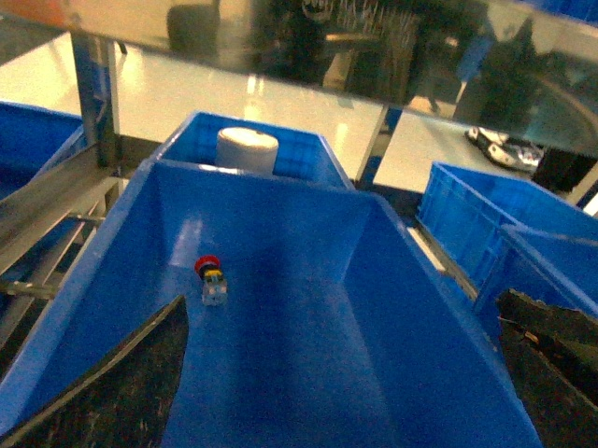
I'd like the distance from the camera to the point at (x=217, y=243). It's 588 millimeters away.
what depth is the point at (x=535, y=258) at It's 553 millimeters away.
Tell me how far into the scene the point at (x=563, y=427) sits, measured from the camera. The point at (x=563, y=427) sits about 76 millimeters away.
